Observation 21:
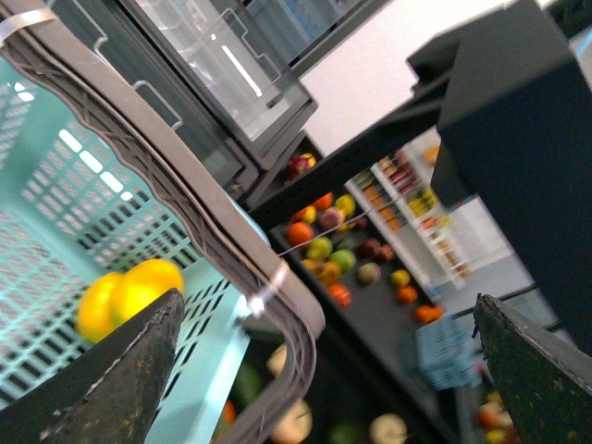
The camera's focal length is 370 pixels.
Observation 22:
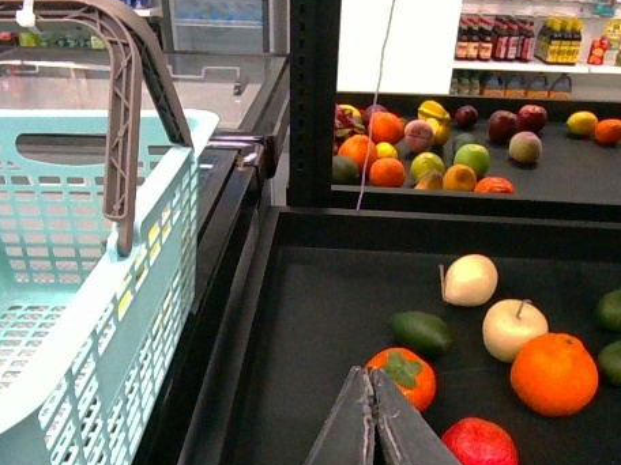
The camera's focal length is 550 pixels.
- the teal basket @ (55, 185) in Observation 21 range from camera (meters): 0.388
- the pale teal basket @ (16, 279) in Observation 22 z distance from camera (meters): 0.559
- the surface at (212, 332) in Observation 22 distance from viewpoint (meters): 0.603
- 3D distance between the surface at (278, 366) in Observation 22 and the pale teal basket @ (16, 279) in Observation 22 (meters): 0.326
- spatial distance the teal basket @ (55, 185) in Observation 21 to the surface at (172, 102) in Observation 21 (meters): 0.478
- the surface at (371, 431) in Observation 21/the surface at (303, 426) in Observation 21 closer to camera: surface at (303, 426) in Observation 21
